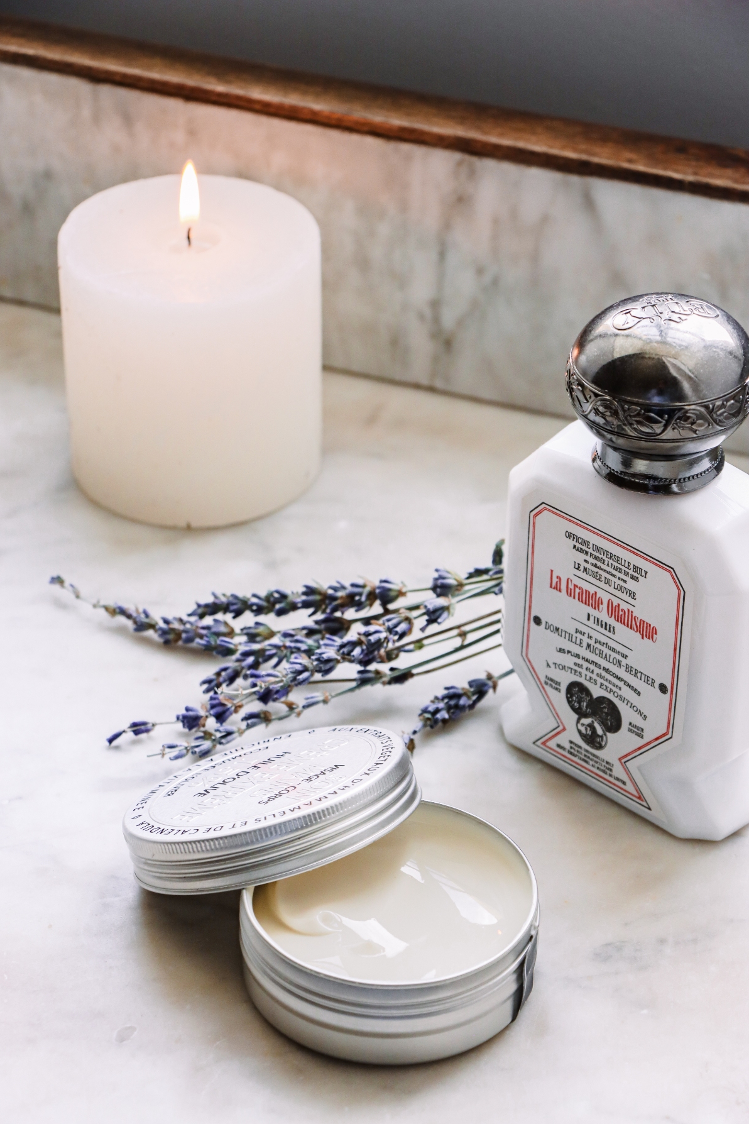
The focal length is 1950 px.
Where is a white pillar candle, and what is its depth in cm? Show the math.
Pixel: (193, 351)
Edges: (176, 175), (200, 526)
Span in the image = √((200 - 176)² + (526 - 175)²) = 352 px
Real span ≈ 11.2 cm
Distance = focal length × real span / span in the image = 1950 × 11.2 / 352 = 62.0 cm
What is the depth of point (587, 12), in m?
0.66
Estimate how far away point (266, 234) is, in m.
0.63
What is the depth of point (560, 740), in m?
0.54
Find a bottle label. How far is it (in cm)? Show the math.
Pixel: (602, 647)
Edges: (577, 519), (633, 803)
Span in the image = √((633 - 577)² + (803 - 519)²) = 289 px
Real span ≈ 7.5 cm
Distance = focal length × real span / span in the image = 1950 × 7.5 / 289 = 50.6 cm
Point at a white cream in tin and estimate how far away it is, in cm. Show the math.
Pixel: (406, 903)
Edges: (264, 930), (531, 878)
Span in the image = √((531 - 264)² + (930 - 878)²) = 272 px
Real span ≈ 6.6 cm
Distance = focal length × real span / span in the image = 1950 × 6.6 / 272 = 47.3 cm
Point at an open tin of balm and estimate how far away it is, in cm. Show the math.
Pixel: (349, 891)
Edges: (174, 777), (521, 1006)
Span in the image = √((521 - 174)² + (1006 - 777)²) = 416 px
Real span ≈ 10.0 cm
Distance = focal length × real span / span in the image = 1950 × 10.0 / 416 = 46.9 cm
